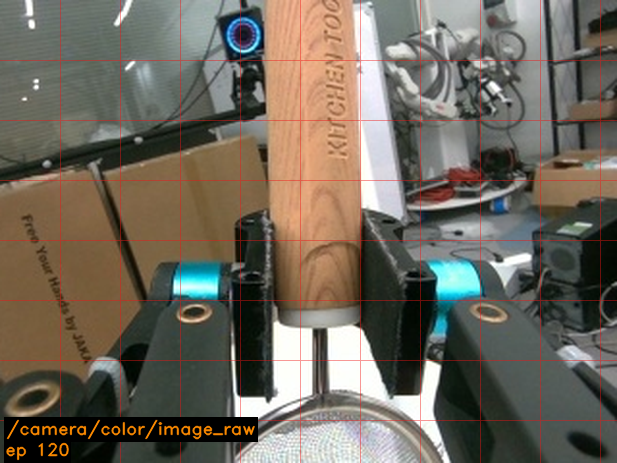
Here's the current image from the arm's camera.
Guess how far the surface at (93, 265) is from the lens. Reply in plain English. It's about 1.82 m away.
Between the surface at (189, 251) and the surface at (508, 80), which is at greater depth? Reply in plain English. I think the surface at (508, 80).
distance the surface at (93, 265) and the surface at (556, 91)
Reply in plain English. Best guess: 3.00 m.
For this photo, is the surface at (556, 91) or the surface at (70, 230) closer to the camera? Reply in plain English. That's the surface at (70, 230).
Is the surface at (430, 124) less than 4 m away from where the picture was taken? yep
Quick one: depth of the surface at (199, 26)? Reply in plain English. The surface at (199, 26) sits about 2.58 m away.
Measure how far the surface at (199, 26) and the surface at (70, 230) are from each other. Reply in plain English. Around 1.57 m.
